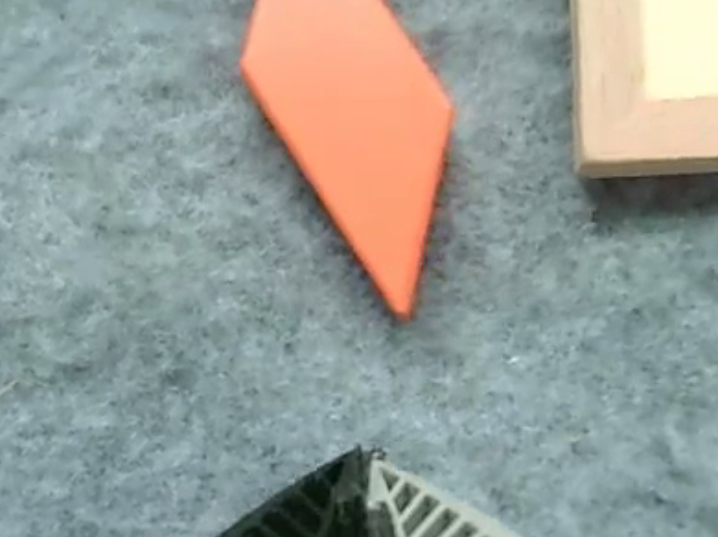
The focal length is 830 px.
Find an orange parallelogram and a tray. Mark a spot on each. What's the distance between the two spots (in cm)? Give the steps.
Orange parallelogram: pixel (352, 102), depth ≈ 13.0 cm
Tray: pixel (606, 22), depth ≈ 12.9 cm
Offset in the image plane ≈ 4.1 cm
Depth offset = 13.0 - 12.9 = 0.1 cm
Straight-line distance = √(offset in the image plane² + depth offset²) = √(4.1² + 0.1²) = 4.1 cm
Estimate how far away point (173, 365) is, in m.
0.137
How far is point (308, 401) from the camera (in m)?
0.135
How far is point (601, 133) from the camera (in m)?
0.127
